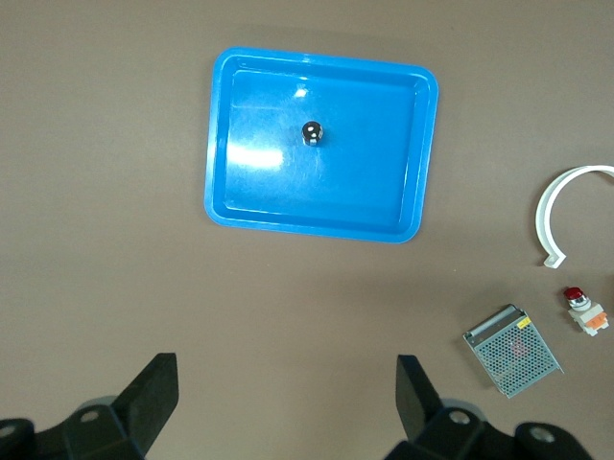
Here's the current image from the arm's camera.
Could you estimate how far the tray located at (x=259, y=181) is from the camera? 59.0 centimetres.
What's the z-distance of the spot at pixel (x=315, y=415) from the camera? 64.6 centimetres, roughly.
Tell me the distance between the camera and the spot at pixel (x=161, y=51). Its depth is about 56.3 centimetres.
please estimate depth for the spot at pixel (x=41, y=256) Somewhere near 60.4 centimetres.
In the actual world, the tray located at (x=259, y=181) is how far from the spot at pixel (x=404, y=190)? About 23.0 centimetres apart.
What's the as-the-crow-flies distance from the spot at pixel (x=585, y=220) to the spot at pixel (x=209, y=99)? Looks like 63.6 centimetres.
What depth does the camera see the spot at pixel (x=209, y=99) at? Estimated at 57.3 centimetres.
Check whether the distance from the camera to the spot at pixel (x=585, y=220) exceeds 120 centimetres. nope
